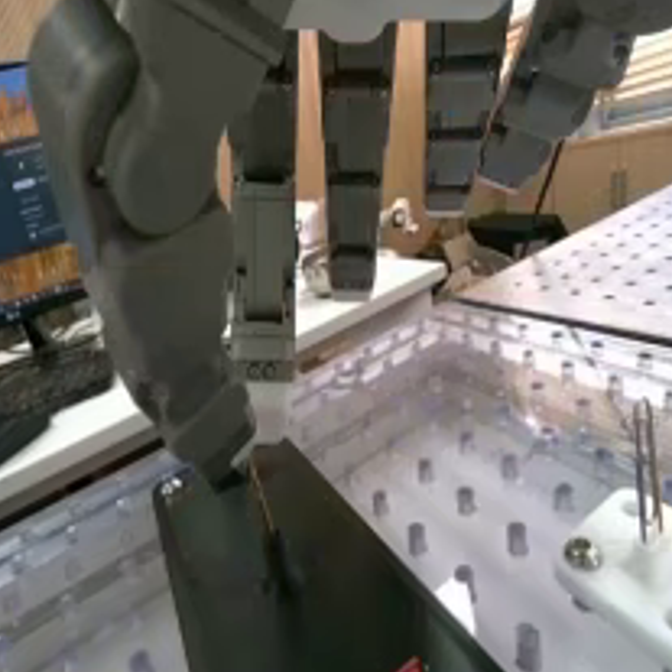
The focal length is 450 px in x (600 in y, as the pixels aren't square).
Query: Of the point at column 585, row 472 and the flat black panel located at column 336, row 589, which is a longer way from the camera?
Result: The point at column 585, row 472.
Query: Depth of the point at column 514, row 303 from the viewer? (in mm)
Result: Approx. 333 mm.
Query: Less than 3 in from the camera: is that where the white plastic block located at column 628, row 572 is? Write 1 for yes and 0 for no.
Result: 0
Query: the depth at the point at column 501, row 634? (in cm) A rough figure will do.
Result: Approx. 13 cm.
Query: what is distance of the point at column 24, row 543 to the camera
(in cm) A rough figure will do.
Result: Approx. 23 cm.
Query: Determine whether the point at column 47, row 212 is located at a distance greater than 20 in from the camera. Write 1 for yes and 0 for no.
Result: 1
